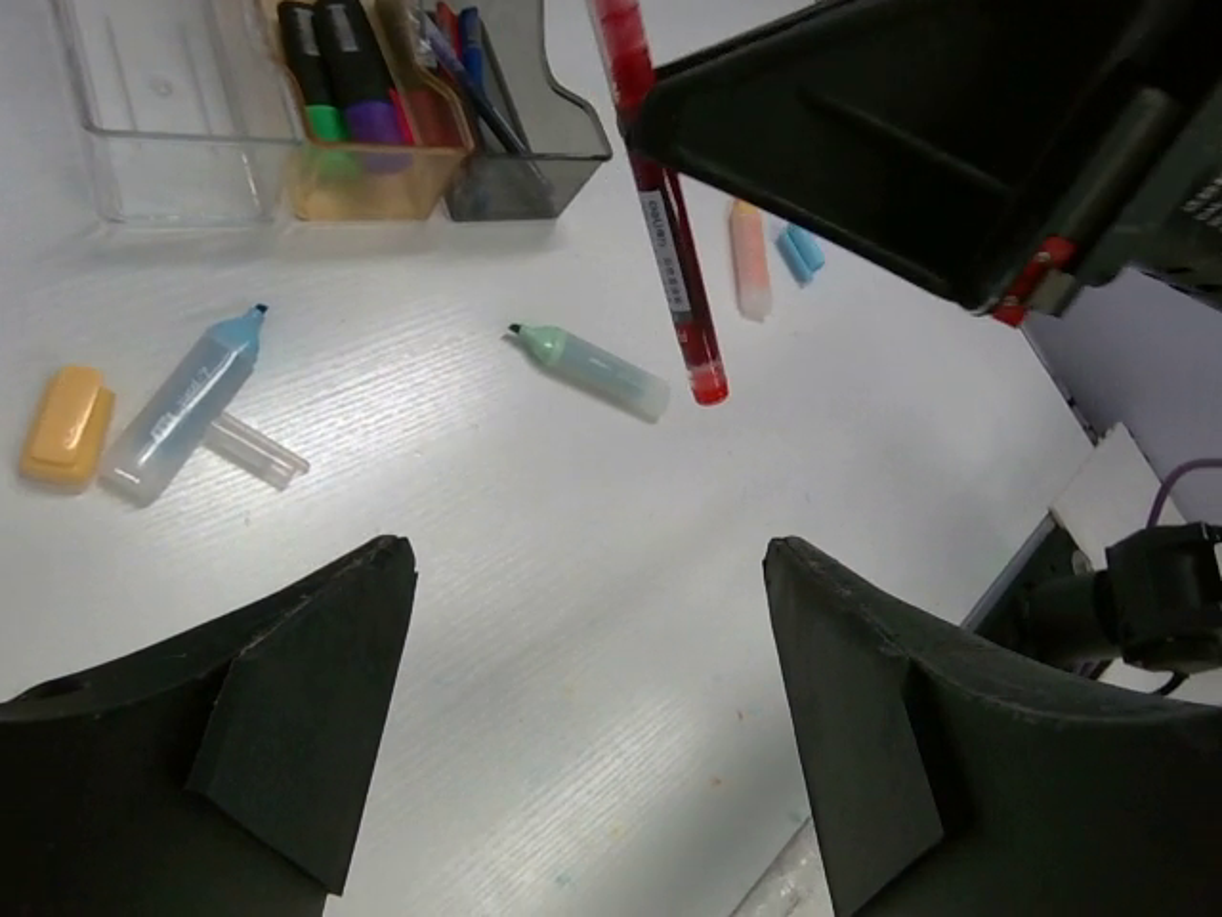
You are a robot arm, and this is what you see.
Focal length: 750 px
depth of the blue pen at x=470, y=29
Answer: ~0.456 meters
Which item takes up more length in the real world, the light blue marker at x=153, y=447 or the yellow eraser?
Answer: The light blue marker
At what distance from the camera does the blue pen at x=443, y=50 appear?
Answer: ~0.437 meters
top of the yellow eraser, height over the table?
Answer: ~0.016 meters
